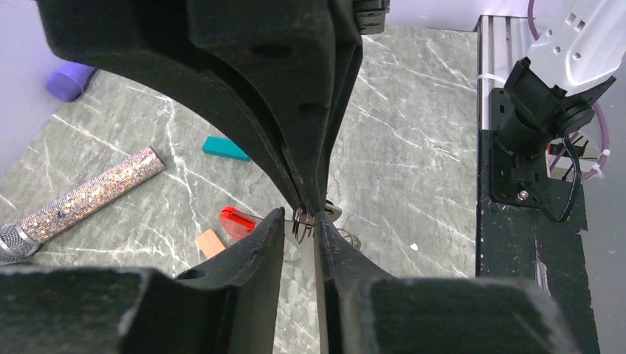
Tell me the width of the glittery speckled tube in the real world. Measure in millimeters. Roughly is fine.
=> 38 millimetres
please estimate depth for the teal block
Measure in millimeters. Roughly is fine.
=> 480 millimetres
